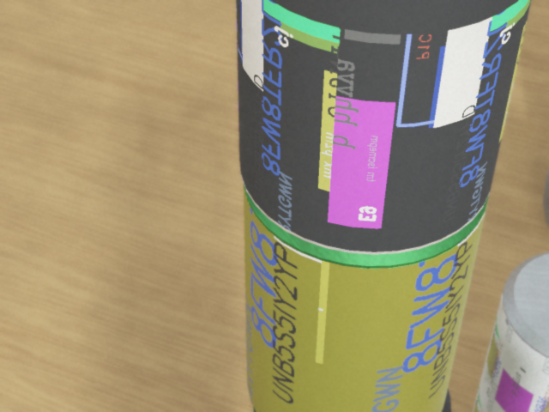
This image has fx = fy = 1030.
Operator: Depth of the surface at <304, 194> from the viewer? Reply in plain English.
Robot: Roughly 26.9 centimeters.
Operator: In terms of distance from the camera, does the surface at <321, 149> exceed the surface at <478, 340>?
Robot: Nope.
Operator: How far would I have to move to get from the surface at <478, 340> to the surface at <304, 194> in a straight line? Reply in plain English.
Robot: Approximately 34.2 centimeters.
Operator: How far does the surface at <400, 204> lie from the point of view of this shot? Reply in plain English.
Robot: The depth is 26.4 centimeters.
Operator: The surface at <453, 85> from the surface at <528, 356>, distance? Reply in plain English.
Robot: Around 22.7 centimeters.
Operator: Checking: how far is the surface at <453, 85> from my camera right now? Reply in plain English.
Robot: Approximately 24.1 centimeters.
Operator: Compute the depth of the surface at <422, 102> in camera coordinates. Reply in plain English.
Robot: Around 24.1 centimeters.
